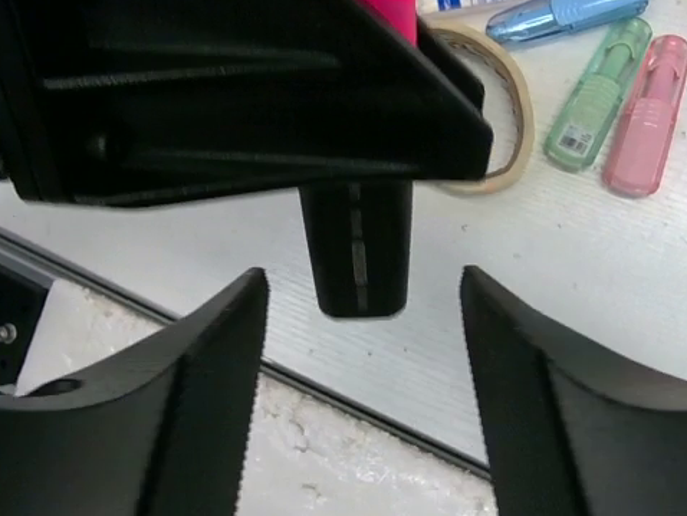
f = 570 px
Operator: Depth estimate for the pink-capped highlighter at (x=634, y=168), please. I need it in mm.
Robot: about 284 millimetres
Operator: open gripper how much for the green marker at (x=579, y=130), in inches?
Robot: about 1.0 inches
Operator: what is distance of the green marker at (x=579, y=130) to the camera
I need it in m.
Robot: about 0.293 metres
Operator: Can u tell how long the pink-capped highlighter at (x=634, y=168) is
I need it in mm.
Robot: about 87 millimetres
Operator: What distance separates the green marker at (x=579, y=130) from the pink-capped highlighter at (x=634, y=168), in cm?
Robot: about 3.3 centimetres
